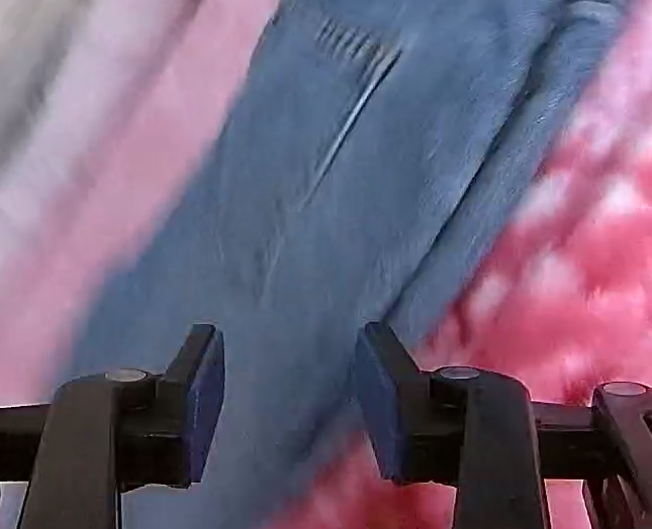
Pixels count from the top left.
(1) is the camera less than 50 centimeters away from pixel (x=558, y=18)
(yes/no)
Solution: Yes
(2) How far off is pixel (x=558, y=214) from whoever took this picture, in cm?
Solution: Approximately 18.4 centimeters
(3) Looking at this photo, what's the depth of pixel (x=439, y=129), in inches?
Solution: Approximately 8.1 inches
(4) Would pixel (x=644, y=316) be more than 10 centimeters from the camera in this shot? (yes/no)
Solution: Yes
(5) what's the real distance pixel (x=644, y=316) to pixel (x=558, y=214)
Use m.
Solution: Approximately 0.034 meters
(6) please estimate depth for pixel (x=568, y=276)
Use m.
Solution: Approximately 0.180 meters
